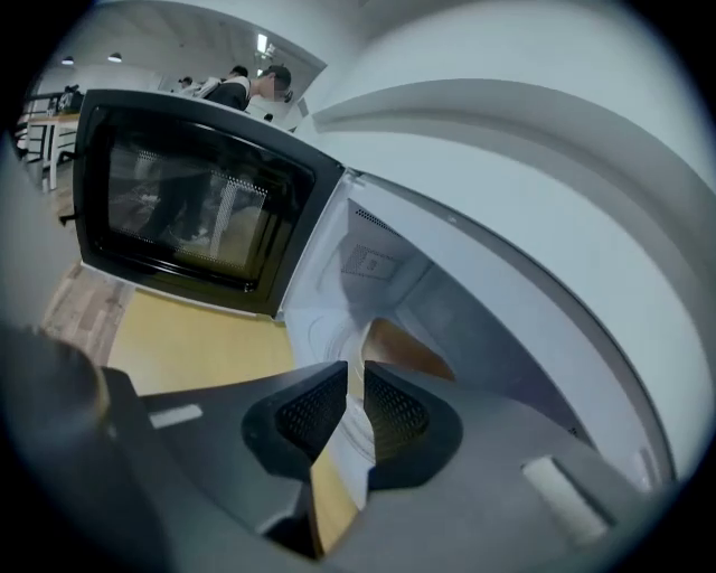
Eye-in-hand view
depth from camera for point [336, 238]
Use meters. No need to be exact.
0.20 meters.
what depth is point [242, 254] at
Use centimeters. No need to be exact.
19 centimeters.
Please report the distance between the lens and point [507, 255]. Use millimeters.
63 millimeters.
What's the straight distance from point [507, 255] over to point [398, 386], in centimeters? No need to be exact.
8 centimeters.
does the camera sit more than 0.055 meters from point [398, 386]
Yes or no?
Yes.
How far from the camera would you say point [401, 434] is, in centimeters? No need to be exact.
7 centimeters.
